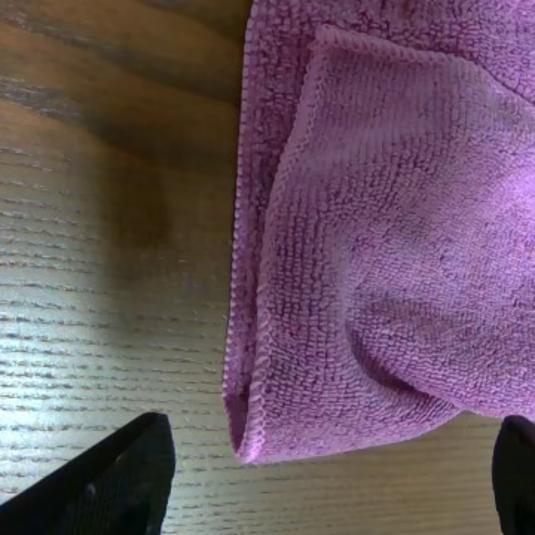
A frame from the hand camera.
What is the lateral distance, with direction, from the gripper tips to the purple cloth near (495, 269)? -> From here, 0.052 m to the right.
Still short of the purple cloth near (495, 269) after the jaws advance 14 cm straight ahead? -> No
